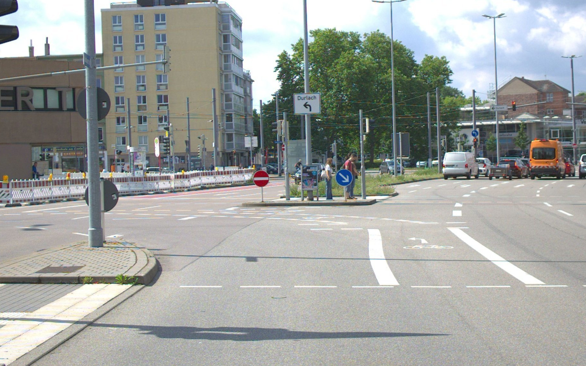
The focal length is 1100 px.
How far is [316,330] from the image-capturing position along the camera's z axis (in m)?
10.2

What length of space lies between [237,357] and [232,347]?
54cm

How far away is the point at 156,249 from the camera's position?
61.3 ft

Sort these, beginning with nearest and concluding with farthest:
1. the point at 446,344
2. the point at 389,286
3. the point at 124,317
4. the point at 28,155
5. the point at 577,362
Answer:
1. the point at 577,362
2. the point at 446,344
3. the point at 124,317
4. the point at 389,286
5. the point at 28,155

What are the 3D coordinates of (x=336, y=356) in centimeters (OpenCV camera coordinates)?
(35, 138, 880)

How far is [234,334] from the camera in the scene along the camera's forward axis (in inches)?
393

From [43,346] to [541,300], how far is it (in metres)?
5.81

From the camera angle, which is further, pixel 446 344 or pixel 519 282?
pixel 519 282

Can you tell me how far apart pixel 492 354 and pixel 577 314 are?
99.2 inches

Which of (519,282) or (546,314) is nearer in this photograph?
(546,314)

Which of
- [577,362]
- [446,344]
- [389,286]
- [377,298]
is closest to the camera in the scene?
[577,362]

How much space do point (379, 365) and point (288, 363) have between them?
721 millimetres

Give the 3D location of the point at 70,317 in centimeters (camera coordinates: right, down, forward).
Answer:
(-222, 134, 1094)

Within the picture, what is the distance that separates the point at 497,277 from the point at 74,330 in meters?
6.64

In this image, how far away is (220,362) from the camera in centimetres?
858

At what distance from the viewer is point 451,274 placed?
15.4 meters

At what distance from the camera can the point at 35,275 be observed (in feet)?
45.8

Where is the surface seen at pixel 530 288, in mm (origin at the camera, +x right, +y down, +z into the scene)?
(2902, 1284, 13411)

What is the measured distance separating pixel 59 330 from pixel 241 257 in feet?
26.8

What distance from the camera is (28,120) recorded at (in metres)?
61.0

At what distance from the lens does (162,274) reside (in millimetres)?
14795

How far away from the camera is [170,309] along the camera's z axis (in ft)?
38.2
